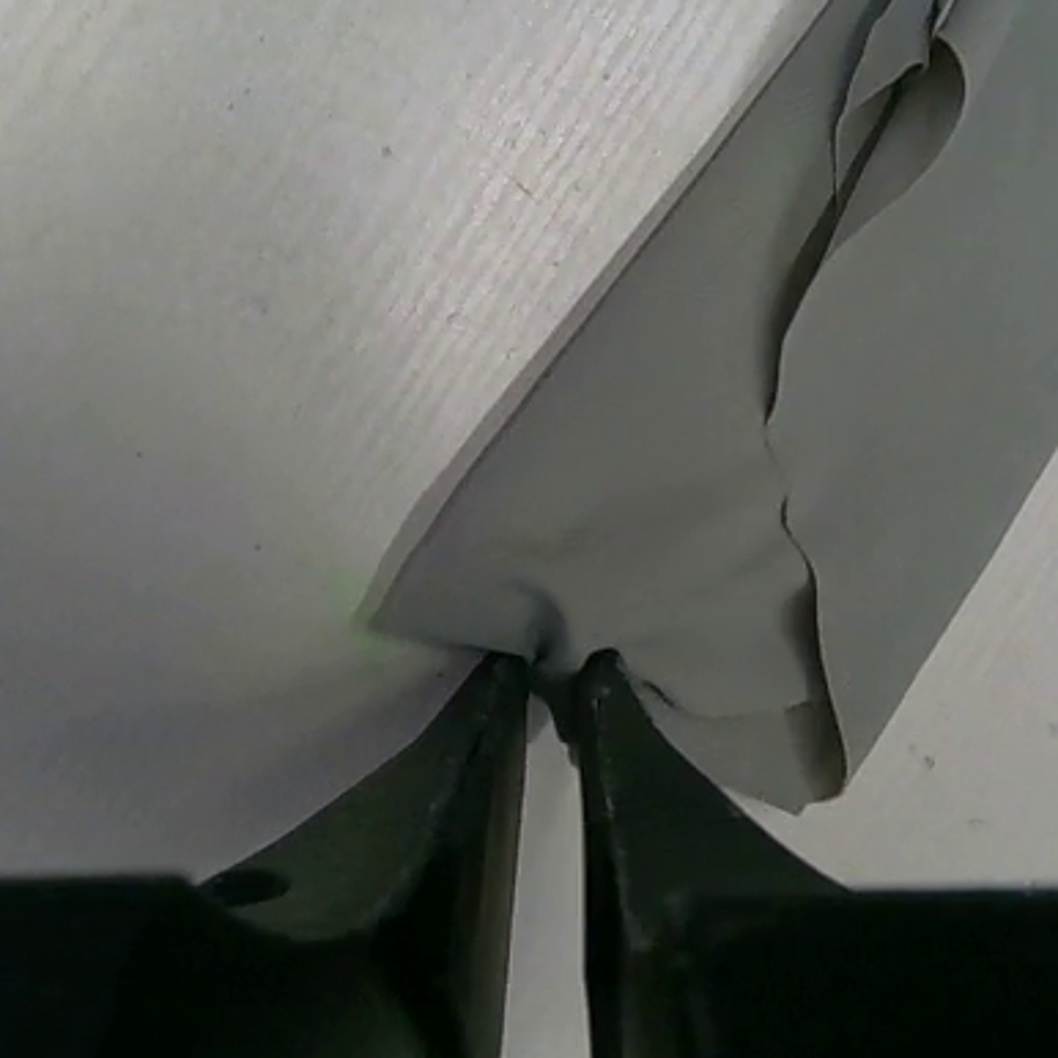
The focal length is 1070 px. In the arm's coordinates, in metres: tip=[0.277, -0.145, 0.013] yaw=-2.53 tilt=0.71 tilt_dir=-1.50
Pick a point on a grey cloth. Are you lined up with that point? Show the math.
Grey cloth: at (985, 149)
Spot straight below the gripper: (538, 646)
Gap right in the picture ≈ 0.075 m
Gap up in the picture ≈ 0.071 m
Picture right, in the arm's axes = (cos(yaw), sin(yaw)) = (cos(-2.53), sin(-2.53)) = (-0.819, -0.574)
Picture up, in the arm's axes = (-sin(yaw), cos(yaw)) = (0.574, -0.819)
Move = gap right × picture right + gap up × picture up = 0.075 × (-0.819, -0.574) + 0.071 × (0.574, -0.819) = (-0.021, -0.101) m
Target = tip + move = (0.277, -0.145) + (-0.021, -0.101) = (0.256, -0.246) m
Length of the move = √((-0.021)² + (-0.101)²) = 0.103 m
Lined up (within 0.02 m)? 0.103 ≥ 0.02, so no
